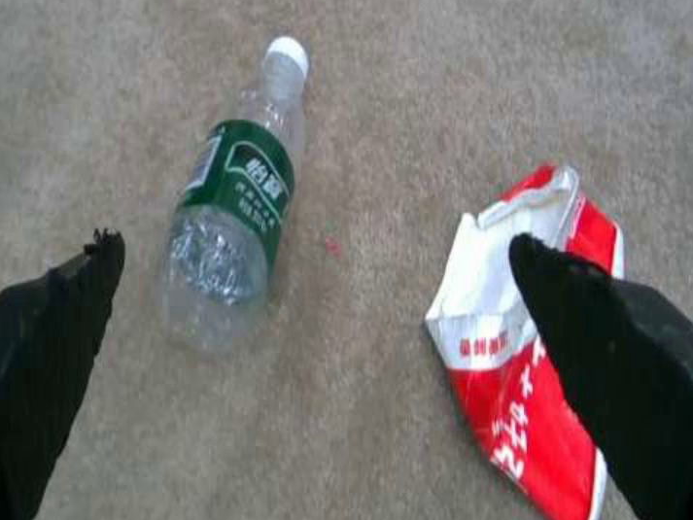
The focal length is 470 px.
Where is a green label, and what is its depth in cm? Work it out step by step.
Position in the image: (241, 175)
Edge pixels: (196, 167), (287, 207)
Size in the image = √((287 - 196)² + (207 - 167)²) = 99 px
True size ≈ 5.2 cm
Depth = focal length × true size / size in the image = 470 × 5.2 / 99 = 24.7 cm
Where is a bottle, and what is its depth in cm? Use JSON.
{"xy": [219, 255], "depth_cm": 22.2}
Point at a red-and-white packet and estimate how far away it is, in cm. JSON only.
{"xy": [503, 376], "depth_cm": 23.1}
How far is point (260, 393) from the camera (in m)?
0.259
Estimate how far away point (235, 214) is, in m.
0.231
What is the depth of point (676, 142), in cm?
34.5
